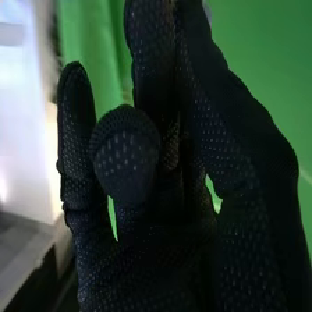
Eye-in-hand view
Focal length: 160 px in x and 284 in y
The estimated depth of the spot at [125, 96] from the camera is 0.748 m.
Going straight from the spot at [111, 81] to the spot at [102, 79] covers 0.047 m.
As the crow flies, the spot at [74, 49] to the spot at [85, 41] is 0.060 m.
The estimated depth of the spot at [74, 49] from the camera is 0.709 m.
